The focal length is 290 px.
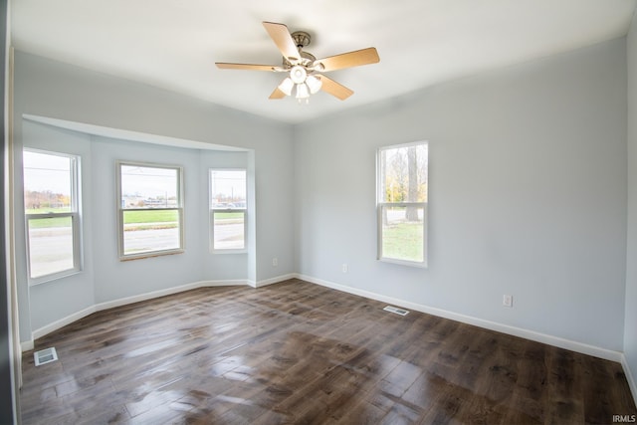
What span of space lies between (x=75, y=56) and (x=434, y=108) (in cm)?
377

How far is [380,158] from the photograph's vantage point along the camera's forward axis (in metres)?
4.06

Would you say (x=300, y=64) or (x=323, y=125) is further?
(x=323, y=125)

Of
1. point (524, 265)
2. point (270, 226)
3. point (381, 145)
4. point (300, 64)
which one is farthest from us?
point (270, 226)

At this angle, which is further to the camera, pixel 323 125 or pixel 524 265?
pixel 323 125

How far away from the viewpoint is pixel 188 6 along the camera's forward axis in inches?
80.7

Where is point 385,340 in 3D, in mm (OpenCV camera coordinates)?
(682, 1304, 2932)

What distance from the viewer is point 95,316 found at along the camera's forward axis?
3562 millimetres

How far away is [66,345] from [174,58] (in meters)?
2.99

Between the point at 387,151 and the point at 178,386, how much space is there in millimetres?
3468

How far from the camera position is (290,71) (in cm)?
242

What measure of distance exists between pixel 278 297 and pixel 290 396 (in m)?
2.19

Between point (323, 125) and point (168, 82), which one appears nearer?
point (168, 82)

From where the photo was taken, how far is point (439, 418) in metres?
1.88

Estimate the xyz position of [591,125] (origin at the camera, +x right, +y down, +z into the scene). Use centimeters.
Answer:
(241, -76, 254)

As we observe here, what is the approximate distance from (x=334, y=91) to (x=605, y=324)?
127 inches

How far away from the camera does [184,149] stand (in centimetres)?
452

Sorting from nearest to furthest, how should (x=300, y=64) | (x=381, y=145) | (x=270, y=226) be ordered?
(x=300, y=64) < (x=381, y=145) < (x=270, y=226)

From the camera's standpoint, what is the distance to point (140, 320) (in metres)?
3.42

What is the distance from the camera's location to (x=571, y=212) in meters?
2.65

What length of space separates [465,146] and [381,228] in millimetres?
1476

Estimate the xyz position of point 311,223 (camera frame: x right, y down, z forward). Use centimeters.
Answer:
(-13, 19, 496)

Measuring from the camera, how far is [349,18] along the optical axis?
2.17 m
